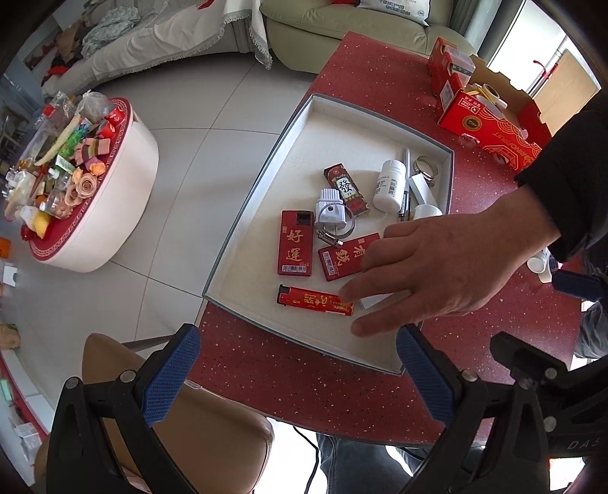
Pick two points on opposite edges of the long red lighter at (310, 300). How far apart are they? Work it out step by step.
Physical size ≈ 7.7 cm
Edges: (278, 294), (353, 308)
Size in the image = √((353 − 278)² + (308 − 294)²) = 76 px
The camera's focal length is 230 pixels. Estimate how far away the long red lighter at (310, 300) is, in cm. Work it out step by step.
Distance = focal length × physical size ÷ size in the image = 230 × 7.7 ÷ 76 = 23.3 cm
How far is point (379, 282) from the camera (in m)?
0.171
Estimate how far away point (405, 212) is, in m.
0.247
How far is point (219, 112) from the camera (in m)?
0.974
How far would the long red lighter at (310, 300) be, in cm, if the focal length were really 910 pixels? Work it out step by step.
Distance = focal length × physical size ÷ size in the image = 910 × 7.7 ÷ 76 = 92.2 cm
